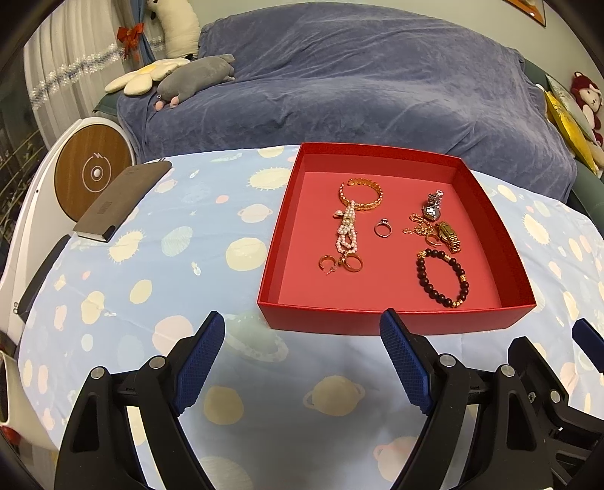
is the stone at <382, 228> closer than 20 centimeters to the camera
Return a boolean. False
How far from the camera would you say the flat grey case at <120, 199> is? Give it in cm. 32.0 centimeters.
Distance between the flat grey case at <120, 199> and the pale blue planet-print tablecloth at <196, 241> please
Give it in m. 0.225 meters.
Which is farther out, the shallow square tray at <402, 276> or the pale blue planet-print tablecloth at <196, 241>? The pale blue planet-print tablecloth.
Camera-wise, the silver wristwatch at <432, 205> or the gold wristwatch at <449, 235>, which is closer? The gold wristwatch.
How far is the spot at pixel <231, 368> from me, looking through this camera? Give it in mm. 170 millimeters.
